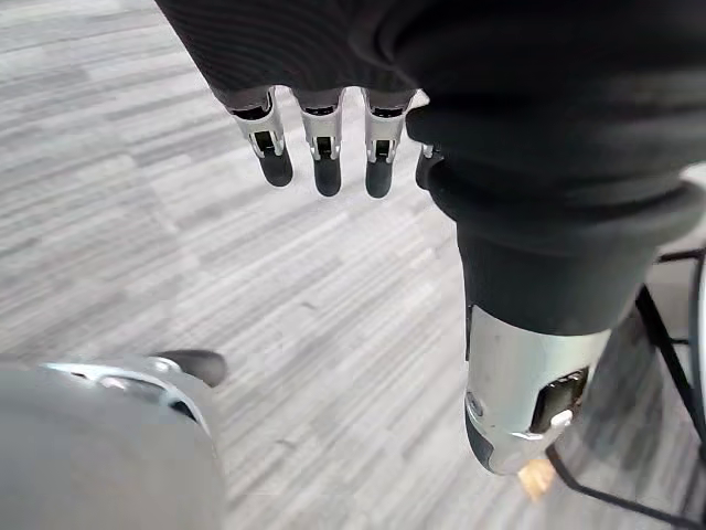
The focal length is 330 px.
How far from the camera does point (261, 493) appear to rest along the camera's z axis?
0.533 m

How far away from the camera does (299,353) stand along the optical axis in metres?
0.603

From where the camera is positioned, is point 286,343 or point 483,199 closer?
point 483,199

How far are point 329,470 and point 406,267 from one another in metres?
0.426

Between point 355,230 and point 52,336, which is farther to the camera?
point 355,230

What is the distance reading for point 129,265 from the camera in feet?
1.650

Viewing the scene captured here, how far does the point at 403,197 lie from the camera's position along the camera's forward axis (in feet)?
2.550

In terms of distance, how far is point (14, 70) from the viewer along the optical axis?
483mm

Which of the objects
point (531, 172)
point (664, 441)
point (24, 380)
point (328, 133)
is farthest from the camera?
point (664, 441)

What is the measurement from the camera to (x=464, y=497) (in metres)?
0.724

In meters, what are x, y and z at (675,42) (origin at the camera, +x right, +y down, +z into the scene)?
(0.038, -0.028, 0.039)

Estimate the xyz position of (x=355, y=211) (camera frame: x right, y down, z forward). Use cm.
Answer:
(-1.4, -13.6, 70.9)

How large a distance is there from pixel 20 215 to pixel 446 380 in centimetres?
79.0

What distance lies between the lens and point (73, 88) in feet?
1.692

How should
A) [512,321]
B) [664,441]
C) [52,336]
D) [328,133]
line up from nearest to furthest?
[512,321], [328,133], [52,336], [664,441]

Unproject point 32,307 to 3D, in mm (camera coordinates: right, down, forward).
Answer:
(-440, 43, 443)

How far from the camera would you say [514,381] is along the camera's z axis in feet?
0.272

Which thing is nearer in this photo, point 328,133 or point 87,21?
point 328,133

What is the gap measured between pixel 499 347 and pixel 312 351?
1.847 feet

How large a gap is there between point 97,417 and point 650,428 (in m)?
1.520

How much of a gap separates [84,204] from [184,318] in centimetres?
21.9

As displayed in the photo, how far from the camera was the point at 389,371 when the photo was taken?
0.688m
